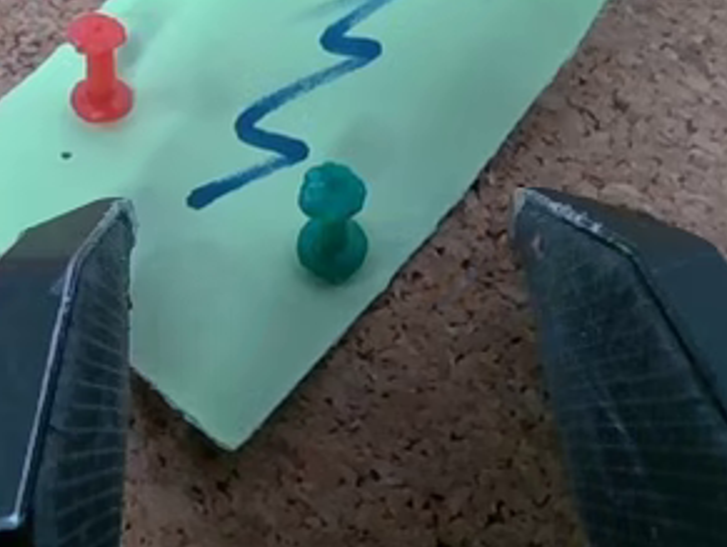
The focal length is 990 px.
the point at (111, 56) ↔ the point at (353, 523) distance (inches) ... 2.3
farther of the point at (53, 415) and the point at (158, 146) ... point at (158, 146)
distance from camera to the point at (111, 56) (inches) ... 4.4
the point at (400, 318) range from camera (inches) ... 4.2
the point at (53, 415) ↔ the point at (400, 318) distance (inches) ... 1.8
